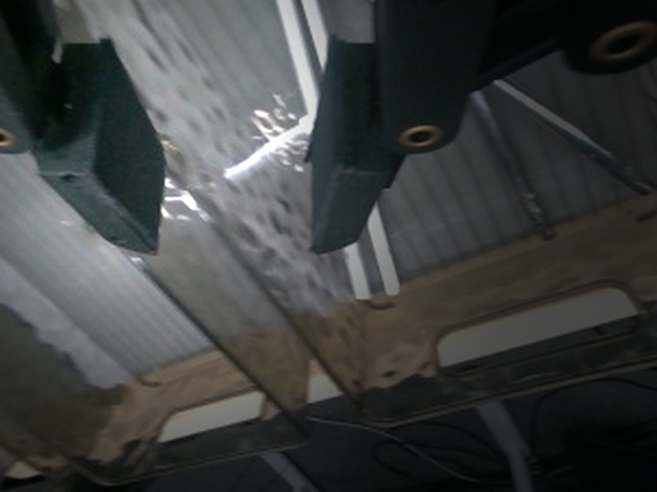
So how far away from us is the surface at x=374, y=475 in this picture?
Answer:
About 65.4in
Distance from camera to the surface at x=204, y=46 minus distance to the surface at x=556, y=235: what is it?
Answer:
About -1.8in
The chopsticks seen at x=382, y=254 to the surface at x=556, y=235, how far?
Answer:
About 3.2in
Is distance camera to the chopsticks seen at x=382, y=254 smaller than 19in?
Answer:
Yes
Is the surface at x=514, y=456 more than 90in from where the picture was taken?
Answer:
No
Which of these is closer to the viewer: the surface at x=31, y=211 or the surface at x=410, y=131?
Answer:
The surface at x=410, y=131
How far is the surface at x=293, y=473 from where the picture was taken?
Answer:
About 65.2in
